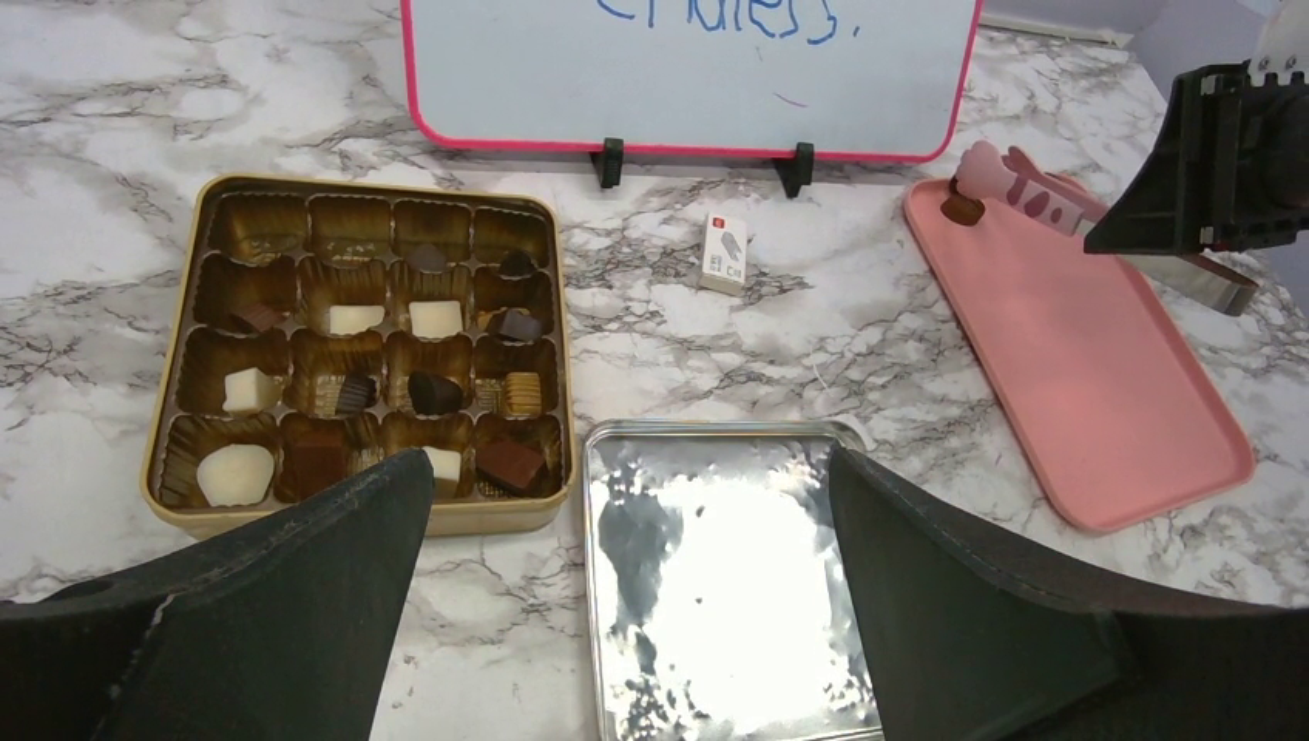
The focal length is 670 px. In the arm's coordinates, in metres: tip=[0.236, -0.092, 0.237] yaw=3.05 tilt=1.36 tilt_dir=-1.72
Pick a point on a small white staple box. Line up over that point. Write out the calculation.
Small white staple box: at (724, 230)
Spot straight below the gripper: (526, 614)
Gap right in the image ≈ 0.113 m
Gap up in the image ≈ 0.258 m
Image right, in the arm's axes = (cos(yaw), sin(yaw)) = (cos(3.05), sin(3.05)) = (-0.996, 0.091)
Image up, in the arm's axes = (-sin(yaw), cos(yaw)) = (-0.091, -0.996)
Move = gap right · image right + gap up · image up = 0.113 · (-0.996, 0.091) + 0.258 · (-0.091, -0.996) = (-0.136, -0.247) m
New position = tip + move = (0.236, -0.092) + (-0.136, -0.247) = (0.100, -0.339) m
Distance to move = √((-0.136)² + (-0.247)²) = 0.282 m
Lined up to begin with (within 0.02 m)? 0.282 ≥ 0.02, so no
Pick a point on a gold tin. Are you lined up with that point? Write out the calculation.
Gold tin: at (301, 243)
Spot straight below the gripper: (526, 614)
Gap right in the image ≈ -0.141 m
Gap up in the image ≈ 0.181 m
Image right, in the arm's axes = (cos(yaw), sin(yaw)) = (cos(3.05), sin(3.05)) = (-0.996, 0.091)
Image up, in the arm's axes = (-sin(yaw), cos(yaw)) = (-0.091, -0.996)
Move = gap right · image right + gap up · image up = -0.141 · (-0.996, 0.091) + 0.181 · (-0.091, -0.996) = (0.124, -0.193) m
New position = tip + move = (0.236, -0.092) + (0.124, -0.193) = (0.360, -0.285) m
Distance to move = √(0.124² + (-0.193)²) = 0.229 m
Lined up (within 0.02 m)? 0.229 ≥ 0.02, so no
